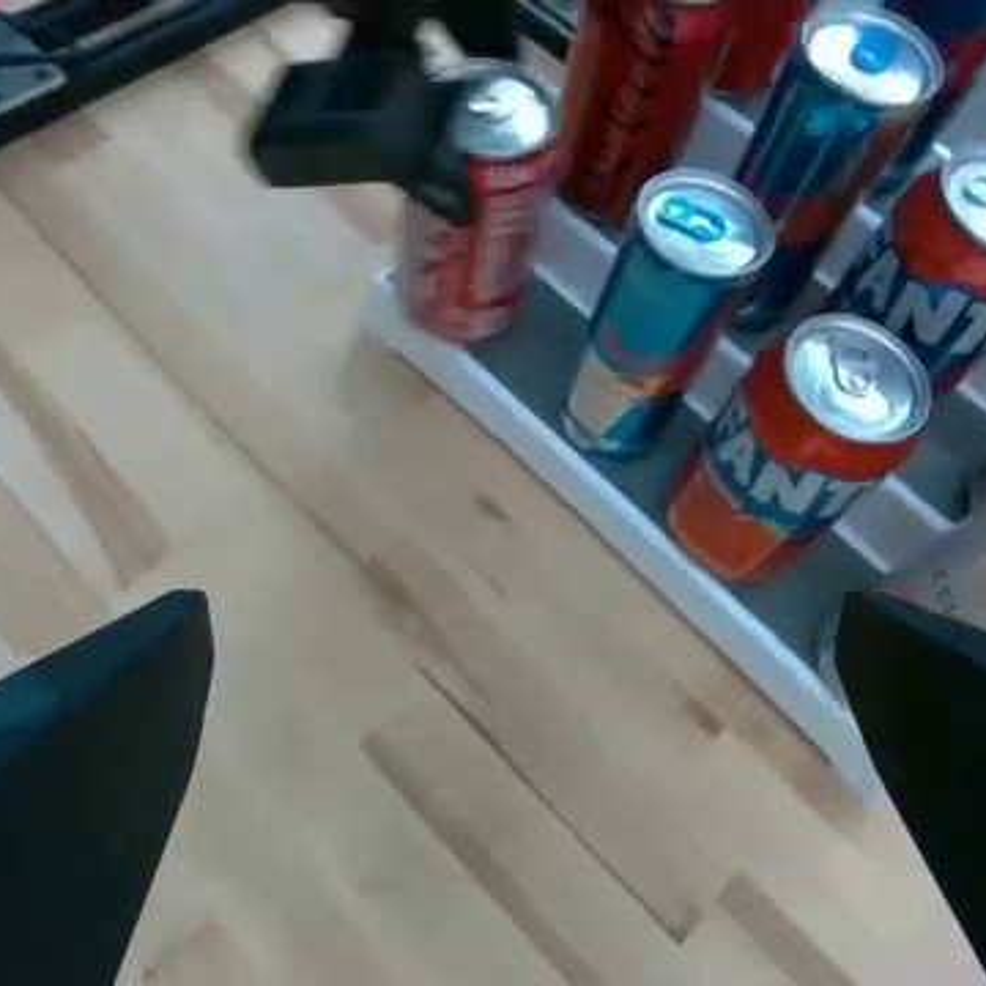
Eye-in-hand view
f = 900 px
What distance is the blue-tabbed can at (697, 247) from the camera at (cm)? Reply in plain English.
It's about 32.0cm away.
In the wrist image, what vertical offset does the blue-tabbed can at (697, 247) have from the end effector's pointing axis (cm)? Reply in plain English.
2.4cm up in the wrist view.
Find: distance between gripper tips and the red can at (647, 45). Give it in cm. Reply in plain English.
32.6cm in a straight line.
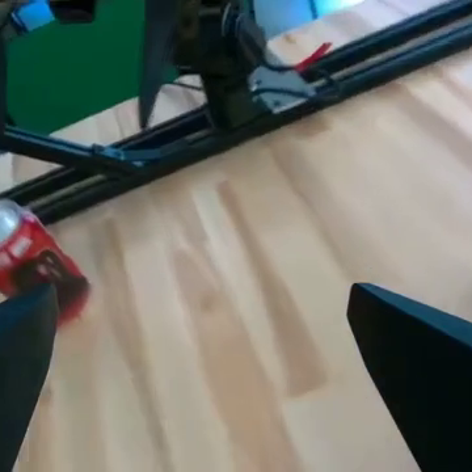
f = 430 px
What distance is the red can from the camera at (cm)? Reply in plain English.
It's about 33.0cm away.
